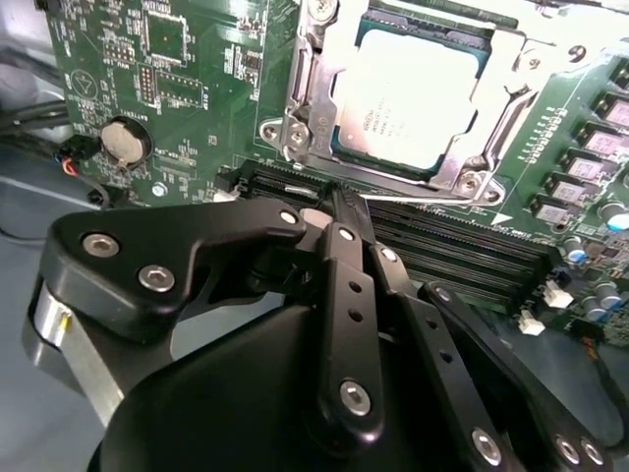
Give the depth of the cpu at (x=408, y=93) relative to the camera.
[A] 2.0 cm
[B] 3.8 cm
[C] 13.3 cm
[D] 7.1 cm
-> C
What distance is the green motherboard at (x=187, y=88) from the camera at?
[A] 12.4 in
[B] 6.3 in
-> B
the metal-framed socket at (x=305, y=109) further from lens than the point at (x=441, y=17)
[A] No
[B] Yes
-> B
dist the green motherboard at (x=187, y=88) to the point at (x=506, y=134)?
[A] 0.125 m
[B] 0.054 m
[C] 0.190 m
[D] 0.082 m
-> A
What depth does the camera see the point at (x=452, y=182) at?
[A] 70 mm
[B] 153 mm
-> B
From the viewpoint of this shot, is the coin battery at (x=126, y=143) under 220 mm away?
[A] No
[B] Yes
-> B
